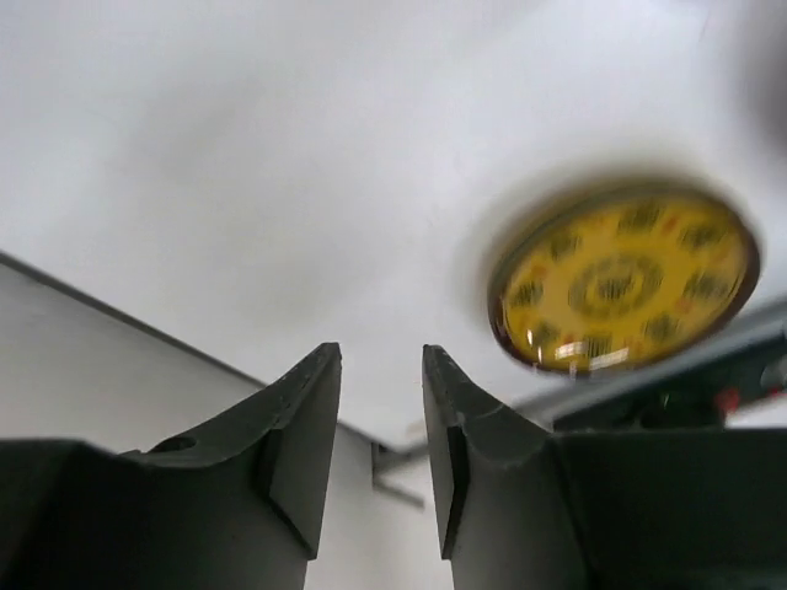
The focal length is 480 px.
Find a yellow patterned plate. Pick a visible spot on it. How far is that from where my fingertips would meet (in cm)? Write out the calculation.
Where the fingertips would meet: at (376, 353), depth ≈ 14.9 cm
Yellow patterned plate: at (641, 267), depth ≈ 28.3 cm
Ahead = object depth - fingertip depth = 28.3 - 14.9 = 13.4 cm
Right of the fingertips ≈ 15.3 cm
Down from the fingertips ≈ -3.7 cm
Total distance = √(ahead² + right² + down²) = √(13.4² + 15.3² + (-3.7)²) = 20.7 cm
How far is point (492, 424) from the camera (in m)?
0.082
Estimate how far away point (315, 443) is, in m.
0.115
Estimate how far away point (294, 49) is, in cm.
20.2
